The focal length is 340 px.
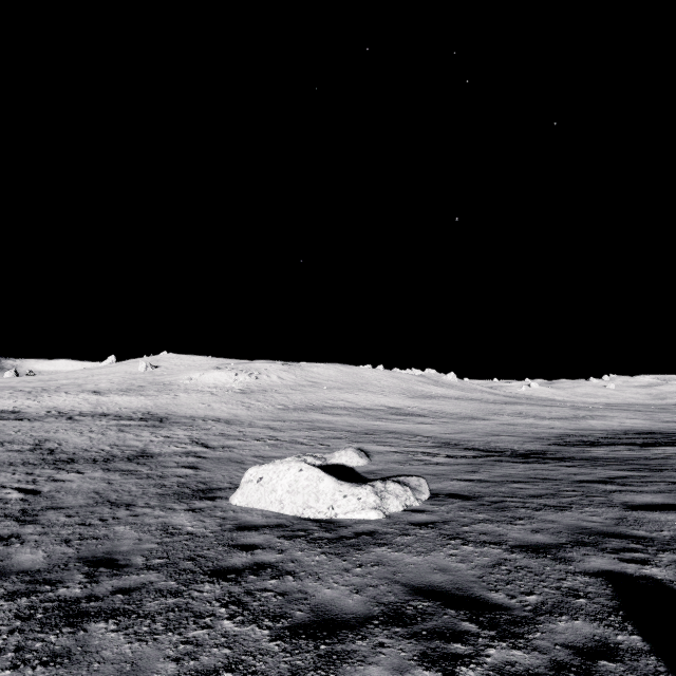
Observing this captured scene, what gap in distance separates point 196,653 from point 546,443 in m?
24.1

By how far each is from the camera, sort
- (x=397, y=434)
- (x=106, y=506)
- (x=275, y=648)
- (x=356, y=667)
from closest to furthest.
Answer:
(x=356, y=667)
(x=275, y=648)
(x=106, y=506)
(x=397, y=434)

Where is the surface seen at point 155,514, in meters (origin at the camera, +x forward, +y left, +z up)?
(8.48, 4.57, -4.44)

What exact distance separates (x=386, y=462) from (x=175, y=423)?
775 inches

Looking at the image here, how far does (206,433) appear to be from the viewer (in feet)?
74.7

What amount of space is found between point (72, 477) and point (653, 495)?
1785 cm

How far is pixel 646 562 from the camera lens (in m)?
5.18

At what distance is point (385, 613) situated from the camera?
413 centimetres

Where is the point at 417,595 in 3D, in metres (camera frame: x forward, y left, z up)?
(4.50, -1.06, -3.43)

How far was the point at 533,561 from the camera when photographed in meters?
5.36

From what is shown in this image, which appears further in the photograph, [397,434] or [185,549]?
[397,434]

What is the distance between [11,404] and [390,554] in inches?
1857

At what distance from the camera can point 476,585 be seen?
470 centimetres

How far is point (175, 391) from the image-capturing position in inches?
1941

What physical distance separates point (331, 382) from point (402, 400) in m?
15.6

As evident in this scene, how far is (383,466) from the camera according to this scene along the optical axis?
14.6 m

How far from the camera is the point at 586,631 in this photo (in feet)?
12.0

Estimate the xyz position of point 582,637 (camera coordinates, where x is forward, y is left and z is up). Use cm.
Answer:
(357, -258, -316)

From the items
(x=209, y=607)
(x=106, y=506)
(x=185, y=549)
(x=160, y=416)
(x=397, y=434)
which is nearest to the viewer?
(x=209, y=607)

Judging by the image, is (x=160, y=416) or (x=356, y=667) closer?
(x=356, y=667)

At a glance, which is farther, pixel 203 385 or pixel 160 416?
pixel 203 385

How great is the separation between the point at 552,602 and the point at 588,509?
4.90 m

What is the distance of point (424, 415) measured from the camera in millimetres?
39688
